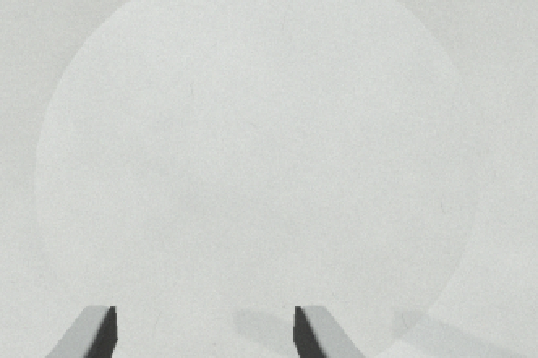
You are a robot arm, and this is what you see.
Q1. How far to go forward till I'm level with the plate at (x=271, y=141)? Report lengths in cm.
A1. 3.7 cm

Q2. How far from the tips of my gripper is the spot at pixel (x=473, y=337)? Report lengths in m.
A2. 0.106 m

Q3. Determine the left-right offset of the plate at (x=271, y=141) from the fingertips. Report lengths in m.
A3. right 0.022 m

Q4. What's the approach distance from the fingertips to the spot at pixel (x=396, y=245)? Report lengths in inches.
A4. 1.4 in

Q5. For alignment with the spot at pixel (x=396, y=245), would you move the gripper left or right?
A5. right

